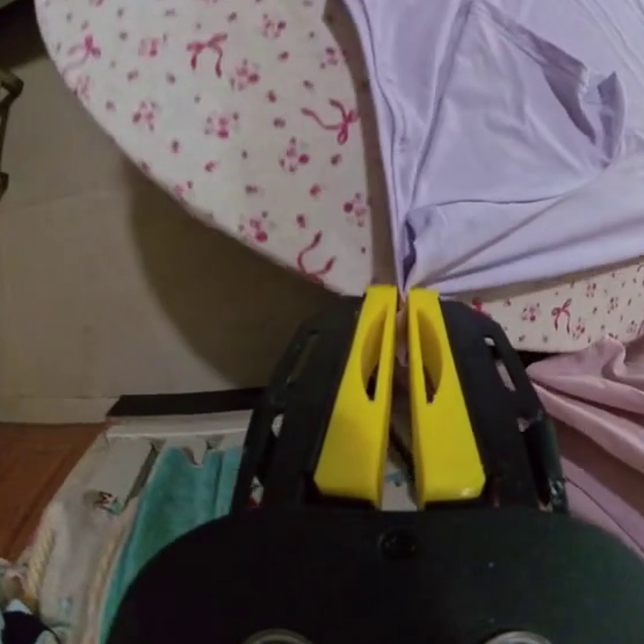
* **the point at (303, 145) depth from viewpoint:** 7 inches
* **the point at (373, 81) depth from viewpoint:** 7 inches
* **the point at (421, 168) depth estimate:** 7 inches
